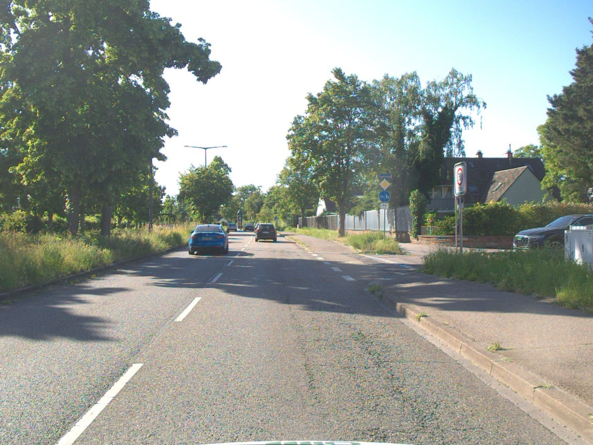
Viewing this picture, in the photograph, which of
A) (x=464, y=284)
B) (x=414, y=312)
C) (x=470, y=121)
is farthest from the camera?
(x=470, y=121)

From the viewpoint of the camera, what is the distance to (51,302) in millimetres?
12177

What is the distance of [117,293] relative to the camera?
44.9ft

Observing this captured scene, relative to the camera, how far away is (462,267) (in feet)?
50.8

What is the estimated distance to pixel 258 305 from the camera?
11505mm

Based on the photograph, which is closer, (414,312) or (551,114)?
(414,312)

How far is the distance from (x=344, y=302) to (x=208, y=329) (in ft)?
12.8

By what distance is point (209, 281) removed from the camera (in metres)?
16.1

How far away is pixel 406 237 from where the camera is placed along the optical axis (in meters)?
38.5

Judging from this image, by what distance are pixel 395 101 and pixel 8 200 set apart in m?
31.7

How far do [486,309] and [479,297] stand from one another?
52.2 inches

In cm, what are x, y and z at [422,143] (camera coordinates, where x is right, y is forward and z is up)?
(1055, 5027, 631)

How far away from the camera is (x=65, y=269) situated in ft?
51.3

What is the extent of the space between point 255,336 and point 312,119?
35119 mm

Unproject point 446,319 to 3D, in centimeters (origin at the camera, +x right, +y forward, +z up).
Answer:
(224, 902, -139)

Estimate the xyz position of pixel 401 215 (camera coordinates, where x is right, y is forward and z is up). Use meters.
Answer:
(7.00, 39.92, 0.45)

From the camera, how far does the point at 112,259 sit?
20.3m

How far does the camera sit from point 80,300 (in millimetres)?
12334

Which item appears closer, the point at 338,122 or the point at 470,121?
the point at 338,122

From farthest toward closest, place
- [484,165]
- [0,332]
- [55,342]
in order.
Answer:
[484,165], [0,332], [55,342]

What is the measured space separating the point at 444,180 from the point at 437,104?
984 cm

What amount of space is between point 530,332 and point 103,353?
213 inches
